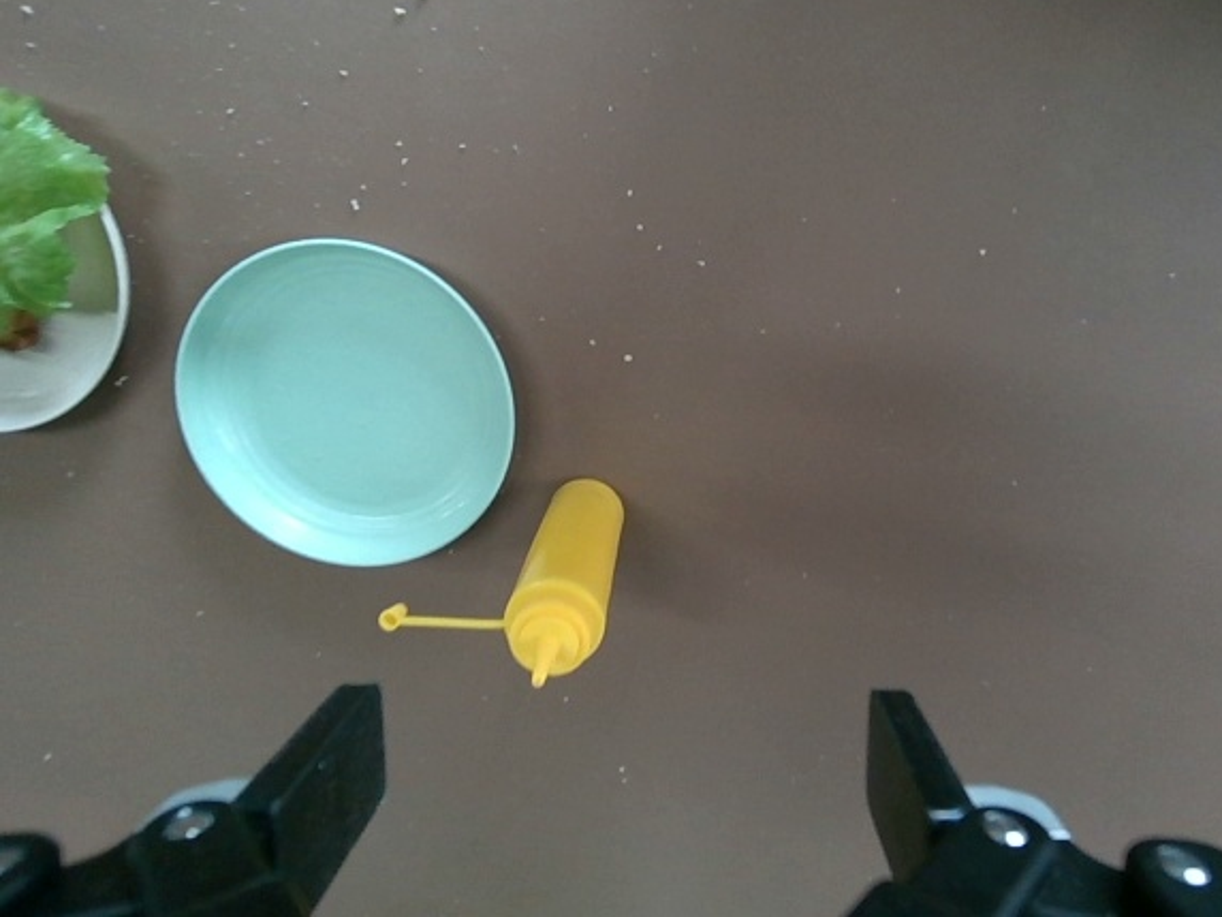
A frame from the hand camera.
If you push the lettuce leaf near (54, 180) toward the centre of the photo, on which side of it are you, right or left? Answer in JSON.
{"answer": "left"}
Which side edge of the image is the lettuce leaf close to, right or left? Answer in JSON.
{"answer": "left"}
